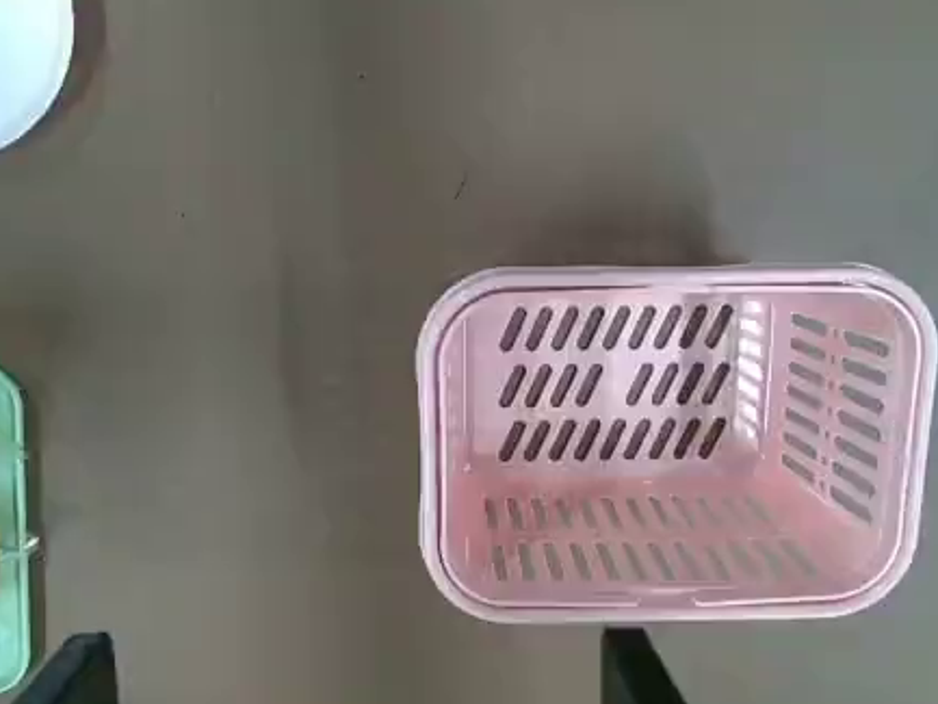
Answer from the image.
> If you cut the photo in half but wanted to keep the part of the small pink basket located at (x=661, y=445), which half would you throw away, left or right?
Left.
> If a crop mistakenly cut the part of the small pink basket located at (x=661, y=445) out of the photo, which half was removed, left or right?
Right.
